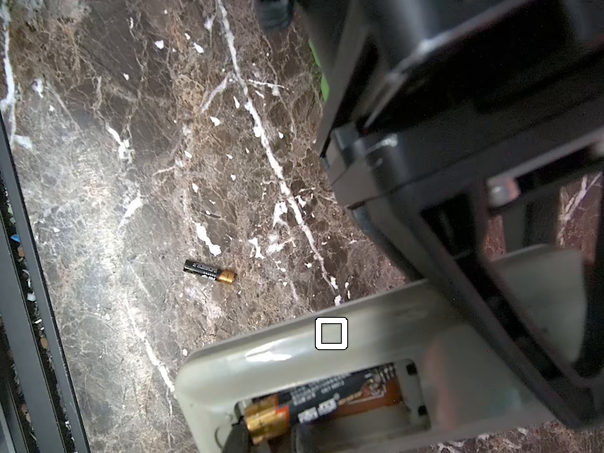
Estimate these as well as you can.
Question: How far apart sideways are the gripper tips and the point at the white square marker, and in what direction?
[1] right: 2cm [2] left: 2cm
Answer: 1

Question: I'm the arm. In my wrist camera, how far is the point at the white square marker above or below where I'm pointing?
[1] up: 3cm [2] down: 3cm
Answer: 1

